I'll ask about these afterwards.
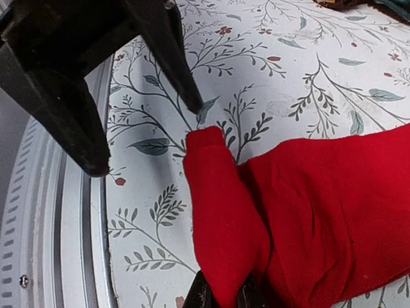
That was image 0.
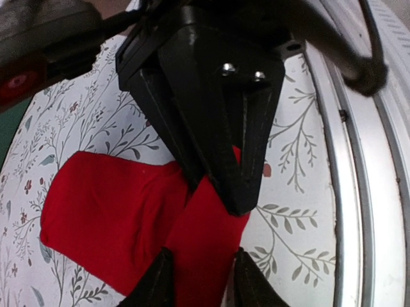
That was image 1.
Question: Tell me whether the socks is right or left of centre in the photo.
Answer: left

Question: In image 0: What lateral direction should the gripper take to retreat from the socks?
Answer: left

